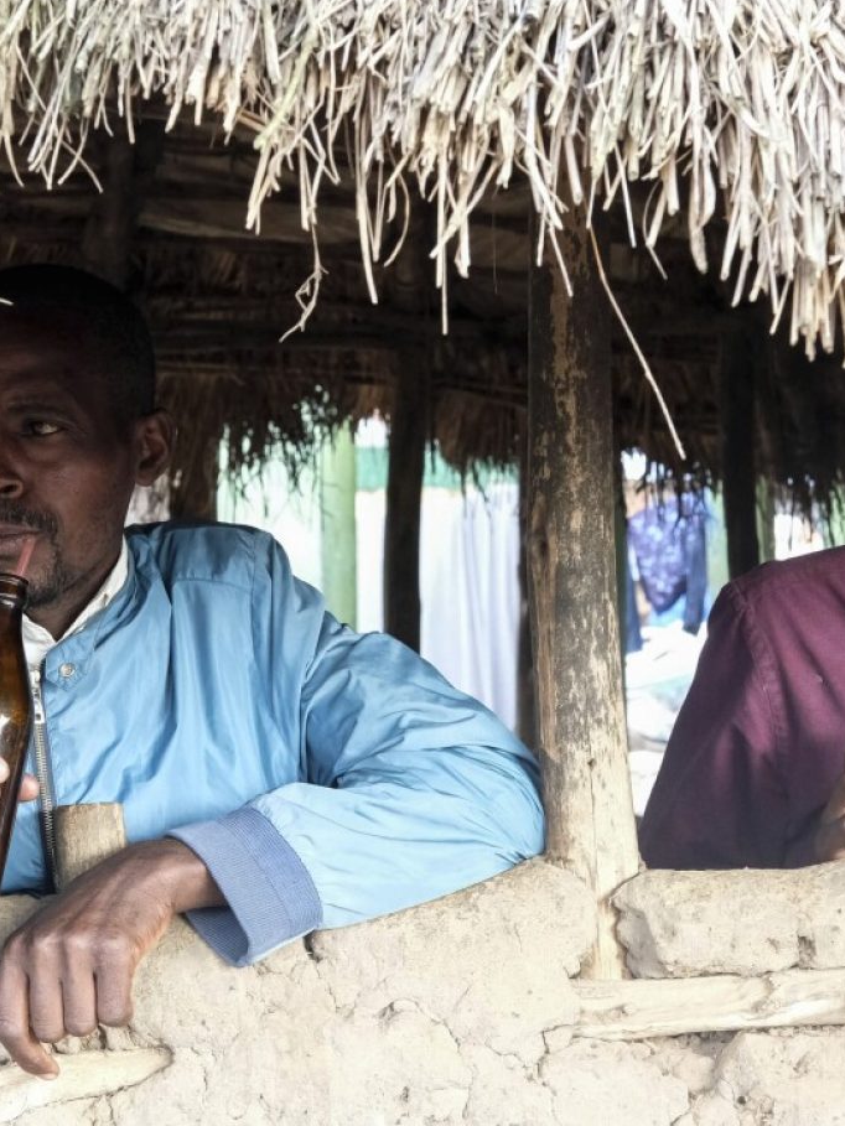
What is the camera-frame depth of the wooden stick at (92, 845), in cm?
197.9
